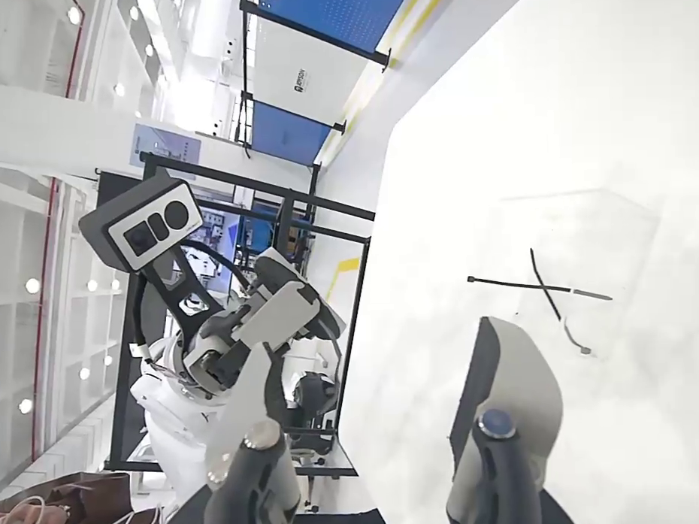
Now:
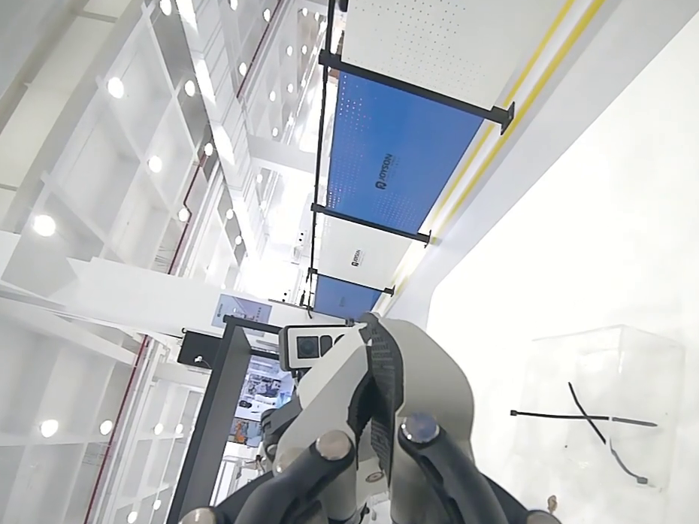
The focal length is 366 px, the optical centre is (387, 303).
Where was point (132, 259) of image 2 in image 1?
[18, 79]
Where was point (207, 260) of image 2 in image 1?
[112, 78]
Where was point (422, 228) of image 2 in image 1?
[380, 45]
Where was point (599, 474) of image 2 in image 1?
[545, 338]
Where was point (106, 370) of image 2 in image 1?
[16, 221]
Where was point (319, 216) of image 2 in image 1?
[251, 18]
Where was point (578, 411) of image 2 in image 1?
[535, 280]
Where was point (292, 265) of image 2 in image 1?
[220, 86]
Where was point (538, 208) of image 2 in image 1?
[524, 35]
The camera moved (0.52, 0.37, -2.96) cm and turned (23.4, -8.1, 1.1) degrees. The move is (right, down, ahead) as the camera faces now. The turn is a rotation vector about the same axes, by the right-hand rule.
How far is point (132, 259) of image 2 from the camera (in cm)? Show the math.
Match in image 1: (18, 79)
Lens distortion: too large to triangulate
Estimated depth ≈ 279.0 cm
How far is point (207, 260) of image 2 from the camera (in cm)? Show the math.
Match in image 1: (112, 78)
Lens distortion: too large to triangulate
Estimated depth ≈ 337.1 cm
